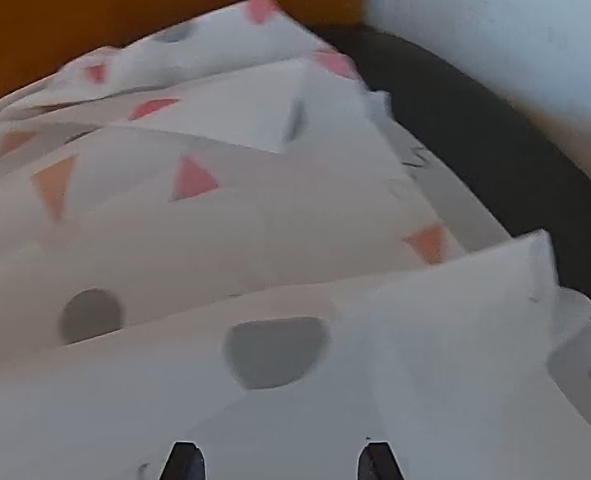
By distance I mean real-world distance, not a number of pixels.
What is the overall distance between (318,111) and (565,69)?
0.537ft

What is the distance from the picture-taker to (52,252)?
0.228 meters

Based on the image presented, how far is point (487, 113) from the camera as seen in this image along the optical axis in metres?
0.308

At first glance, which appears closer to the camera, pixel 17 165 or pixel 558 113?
pixel 17 165

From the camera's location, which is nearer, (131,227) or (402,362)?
(402,362)

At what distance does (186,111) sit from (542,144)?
0.215 metres

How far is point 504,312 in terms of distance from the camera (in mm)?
163

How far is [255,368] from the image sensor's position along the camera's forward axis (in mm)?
147

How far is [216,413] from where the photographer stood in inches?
5.88

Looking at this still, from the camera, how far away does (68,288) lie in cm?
22.0

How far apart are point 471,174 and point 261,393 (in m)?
0.181

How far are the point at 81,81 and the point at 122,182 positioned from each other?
8.9 cm

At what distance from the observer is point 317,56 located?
269mm

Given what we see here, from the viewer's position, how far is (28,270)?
0.223 m

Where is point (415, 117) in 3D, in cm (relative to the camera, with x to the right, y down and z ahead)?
(7.3, -7.6, 29.8)

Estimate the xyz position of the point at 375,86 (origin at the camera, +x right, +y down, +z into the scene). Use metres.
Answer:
(0.052, -0.102, 0.322)

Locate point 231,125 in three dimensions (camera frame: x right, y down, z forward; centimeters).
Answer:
(-3.1, -5.8, 24.8)

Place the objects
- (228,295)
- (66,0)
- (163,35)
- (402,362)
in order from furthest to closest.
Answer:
1. (66,0)
2. (163,35)
3. (228,295)
4. (402,362)

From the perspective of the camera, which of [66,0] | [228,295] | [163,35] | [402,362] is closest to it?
[402,362]

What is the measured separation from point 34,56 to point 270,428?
0.967 ft

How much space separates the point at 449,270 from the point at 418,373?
35mm

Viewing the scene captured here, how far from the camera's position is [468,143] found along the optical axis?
0.285m

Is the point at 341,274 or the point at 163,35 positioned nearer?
the point at 341,274
